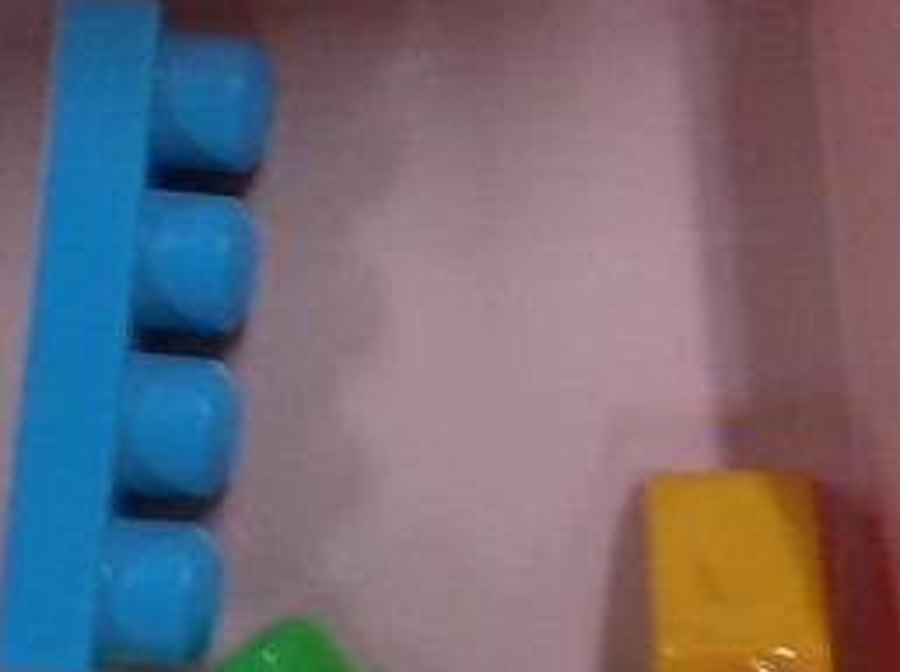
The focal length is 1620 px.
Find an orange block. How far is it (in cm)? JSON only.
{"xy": [737, 589], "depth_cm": 28.8}
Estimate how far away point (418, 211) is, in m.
0.329
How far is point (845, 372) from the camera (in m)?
0.320
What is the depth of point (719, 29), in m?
0.327
